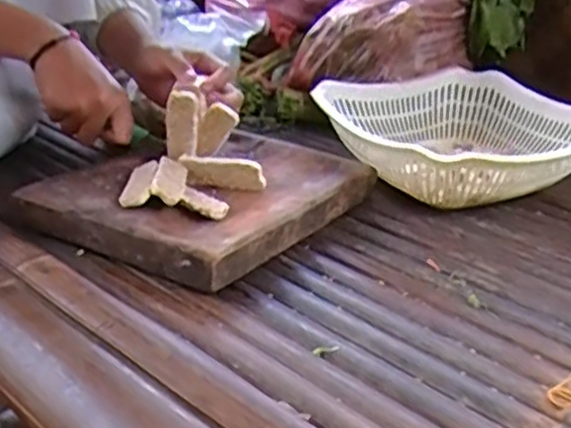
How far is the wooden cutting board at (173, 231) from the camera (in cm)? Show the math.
Edges: (22, 215), (376, 178)
Actual span ≈ 35.4 cm
Apparent span = √((376 - 22)² + (215 - 178)²) = 356 px
Focal length ≈ 690 px
Distance from the camera = focal length · actual span / apparent span = 690 · 35.4 / 356 = 68.6 cm
